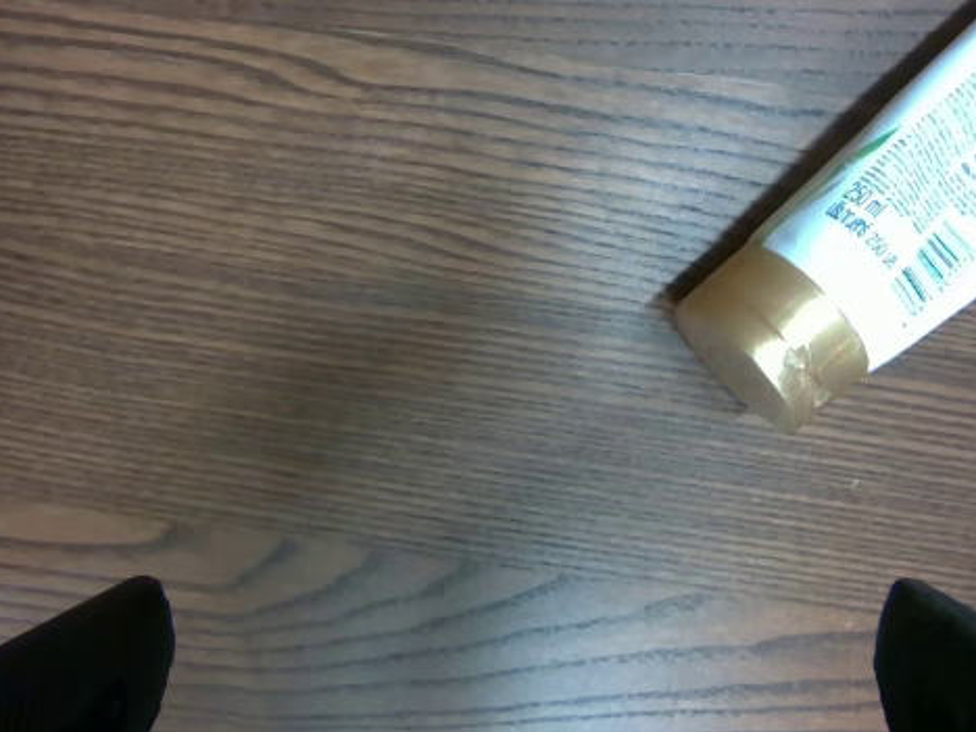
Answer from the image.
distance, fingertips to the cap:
11 centimetres
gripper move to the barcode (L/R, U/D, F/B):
right 11 centimetres, up 2 centimetres, forward 10 centimetres
